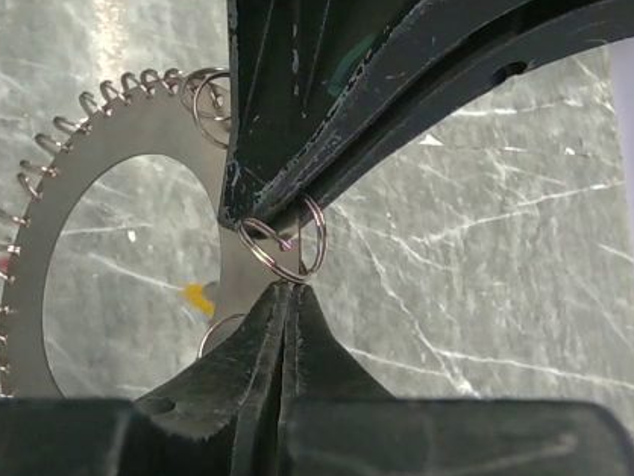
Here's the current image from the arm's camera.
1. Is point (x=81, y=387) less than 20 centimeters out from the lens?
no
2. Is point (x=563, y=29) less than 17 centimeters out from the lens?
yes
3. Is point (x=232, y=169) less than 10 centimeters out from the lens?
no
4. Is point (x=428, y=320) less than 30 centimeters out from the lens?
no
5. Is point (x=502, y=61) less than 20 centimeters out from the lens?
yes
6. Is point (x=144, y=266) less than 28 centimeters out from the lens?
no
